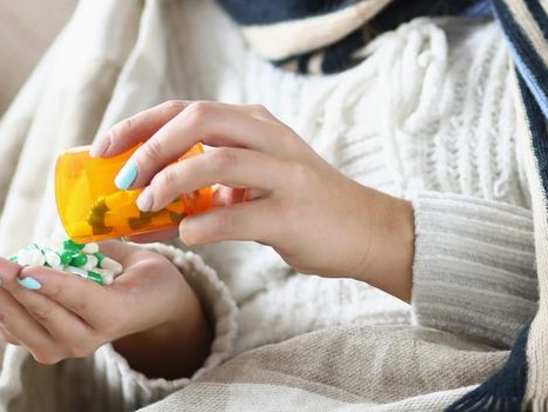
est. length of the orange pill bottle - 8.4 cm.
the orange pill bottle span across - 4.5 cm.
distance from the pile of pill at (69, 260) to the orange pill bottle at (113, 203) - 6.0 cm.
